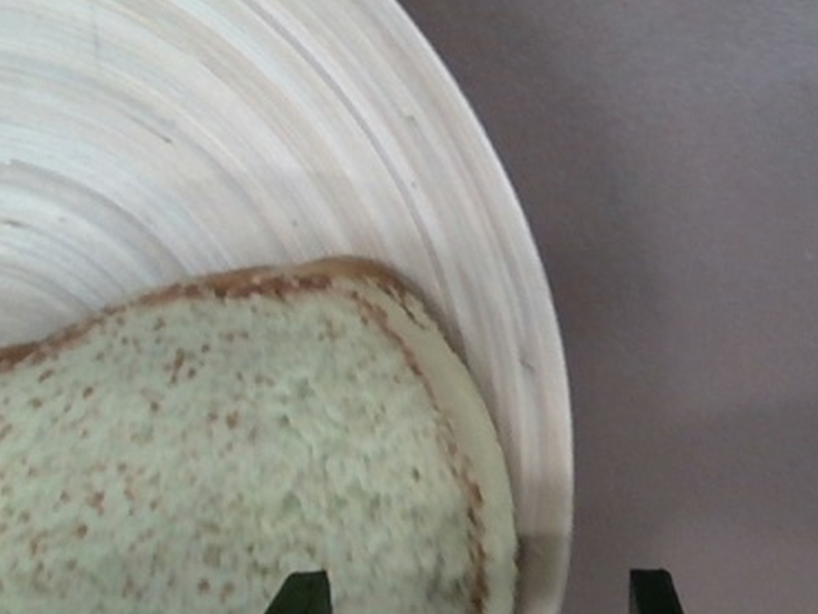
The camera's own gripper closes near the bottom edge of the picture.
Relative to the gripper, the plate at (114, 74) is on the left.
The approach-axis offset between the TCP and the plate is 45 mm.
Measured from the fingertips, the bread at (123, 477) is 88 mm away.
